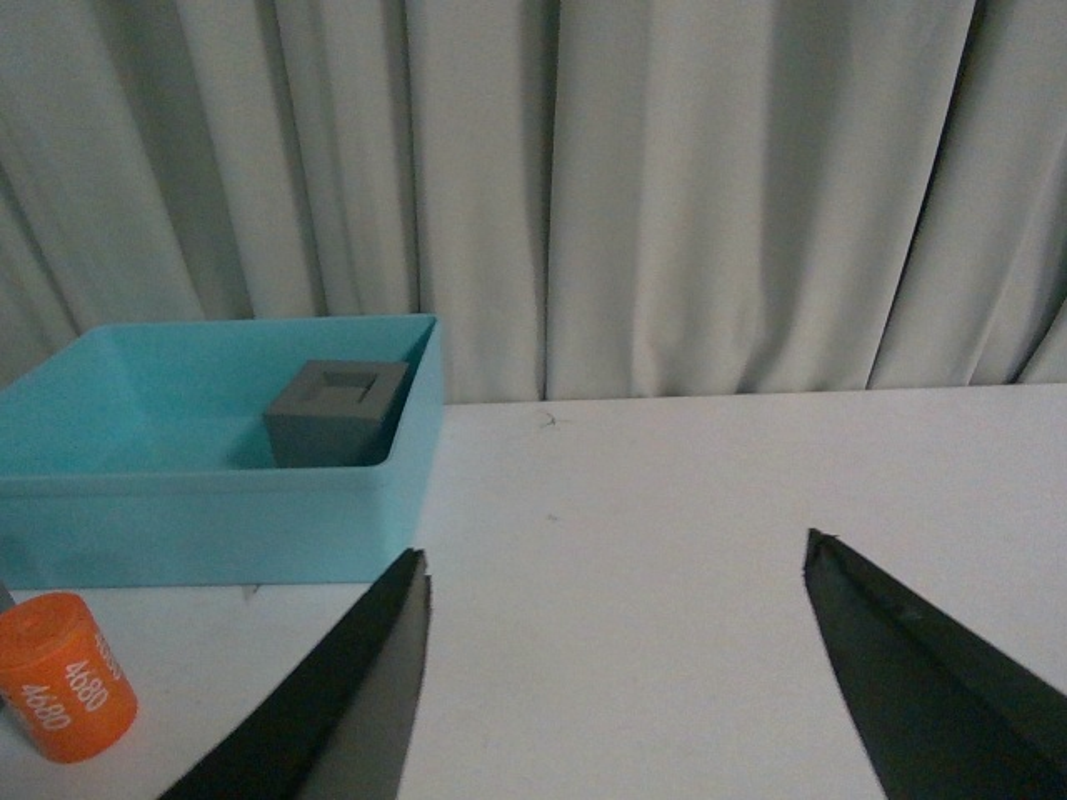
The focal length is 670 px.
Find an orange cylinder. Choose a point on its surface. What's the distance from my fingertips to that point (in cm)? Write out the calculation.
Where the fingertips would meet: pixel (586, 556), depth ≈ 10.0 cm
Orange cylinder: pixel (62, 674), depth ≈ 32.0 cm
Ahead = object depth − fingertip depth = 32.0 − 10.0 = 22.0 cm
Right of the fingertips ≈ -23.8 cm
Down from the fingertips ≈ 10.7 cm
Straight-line distance = √(ahead² + right² + down²) = √(22.0² + (-23.8)² + 10.7²) = 34.1 cm
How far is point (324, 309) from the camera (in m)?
0.606
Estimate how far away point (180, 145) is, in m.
0.535
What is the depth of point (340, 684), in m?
0.070
